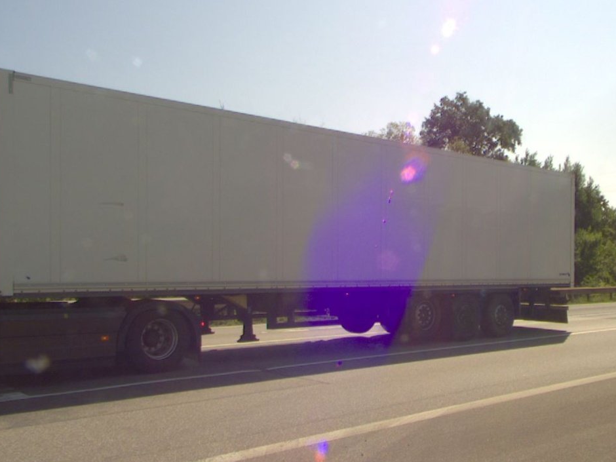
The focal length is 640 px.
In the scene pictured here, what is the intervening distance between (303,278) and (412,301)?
283 cm

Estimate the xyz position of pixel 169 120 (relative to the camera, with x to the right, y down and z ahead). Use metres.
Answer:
(-2.07, -1.59, 10.06)

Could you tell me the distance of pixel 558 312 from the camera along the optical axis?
16610 mm

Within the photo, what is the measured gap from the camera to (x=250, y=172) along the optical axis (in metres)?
10.8

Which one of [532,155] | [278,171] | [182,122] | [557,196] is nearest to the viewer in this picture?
[182,122]

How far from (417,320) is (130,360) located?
19.6ft

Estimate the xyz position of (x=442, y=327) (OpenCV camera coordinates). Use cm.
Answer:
(300, 205, 1402)

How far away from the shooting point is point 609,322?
18962 mm

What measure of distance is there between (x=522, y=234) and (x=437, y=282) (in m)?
3.21

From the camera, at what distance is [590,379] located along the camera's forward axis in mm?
8661

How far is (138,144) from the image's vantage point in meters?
9.78

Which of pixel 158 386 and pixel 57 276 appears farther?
pixel 57 276

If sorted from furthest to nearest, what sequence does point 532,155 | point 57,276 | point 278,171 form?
point 532,155
point 278,171
point 57,276

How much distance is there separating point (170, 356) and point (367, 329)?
614cm

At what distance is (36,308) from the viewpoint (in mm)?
10418

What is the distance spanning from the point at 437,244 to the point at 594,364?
428 cm

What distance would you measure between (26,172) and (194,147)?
8.10 ft

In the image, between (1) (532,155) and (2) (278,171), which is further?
(1) (532,155)

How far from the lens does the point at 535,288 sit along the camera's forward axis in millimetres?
16029

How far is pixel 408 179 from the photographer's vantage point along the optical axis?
1296 cm

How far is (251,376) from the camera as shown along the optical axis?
938 cm

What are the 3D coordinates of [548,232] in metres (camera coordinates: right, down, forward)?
(6.06, 0.04, 15.76)

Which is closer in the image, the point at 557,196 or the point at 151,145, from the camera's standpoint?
the point at 151,145
